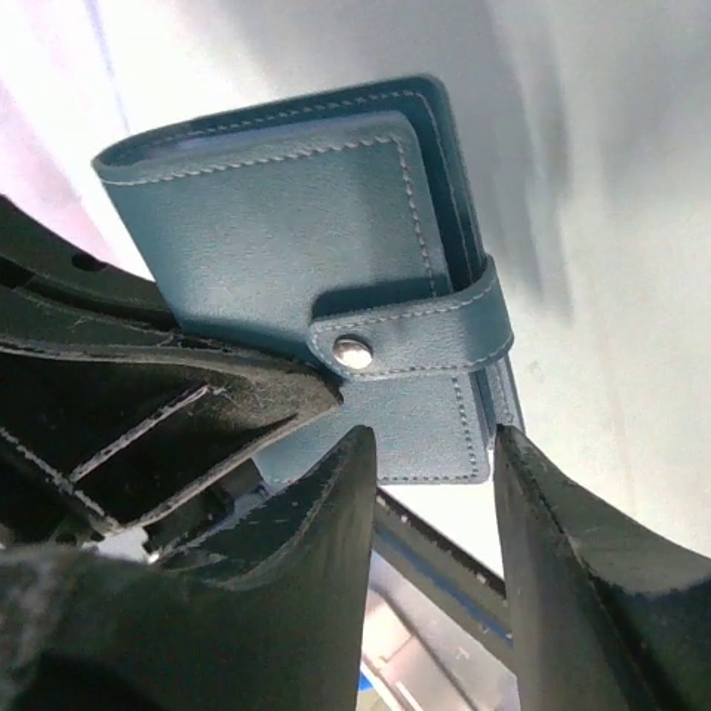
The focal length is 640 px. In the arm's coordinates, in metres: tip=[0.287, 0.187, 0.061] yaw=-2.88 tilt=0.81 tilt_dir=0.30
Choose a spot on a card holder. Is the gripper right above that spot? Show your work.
Card holder: at (310, 222)
Going straight down, the gripper lands at: (485, 390)
Offset right in the image: about -0.038 m
Offset up in the image: about 0.039 m
Image right, in the arm's axes = (cos(yaw), sin(yaw)) = (cos(-2.88), sin(-2.88)) = (-0.966, -0.259)
Image up, in the arm's axes = (-sin(yaw), cos(yaw)) = (0.259, -0.966)
Move = offset right * image right + offset up * image up = -0.038 * (-0.966, -0.259) + 0.039 * (0.259, -0.966) = (0.047, -0.028) m
Goal = tip + move = (0.287, 0.187) + (0.047, -0.028) = (0.334, 0.159) m
Length of the move = sqrt(0.047^2 + (-0.028)^2) = 0.055 m
Lined up (within 0.02 m)? 0.055 >= 0.02, so no
